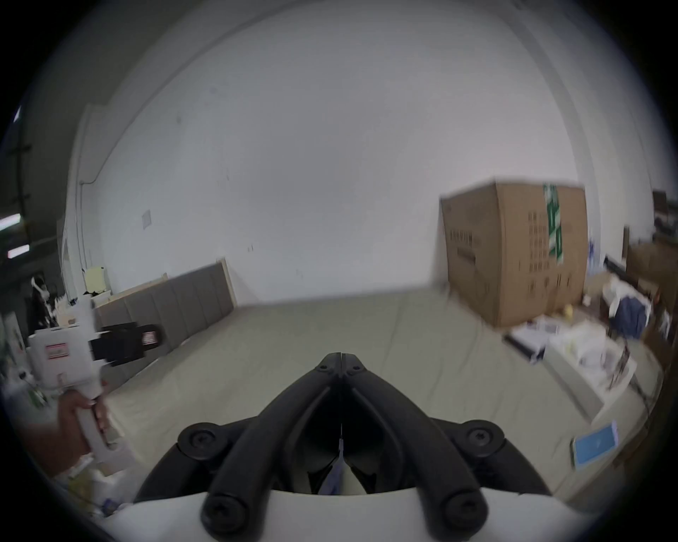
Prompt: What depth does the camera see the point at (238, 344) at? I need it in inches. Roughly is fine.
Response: 32 inches.

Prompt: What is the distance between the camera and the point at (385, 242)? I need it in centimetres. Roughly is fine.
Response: 115 centimetres.

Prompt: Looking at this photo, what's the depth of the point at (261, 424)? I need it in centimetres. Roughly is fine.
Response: 5 centimetres.

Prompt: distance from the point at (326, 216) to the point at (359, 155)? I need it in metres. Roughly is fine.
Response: 0.42 metres.

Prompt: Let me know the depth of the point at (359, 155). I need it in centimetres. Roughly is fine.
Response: 105 centimetres.

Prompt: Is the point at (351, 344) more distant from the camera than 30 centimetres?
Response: Yes.

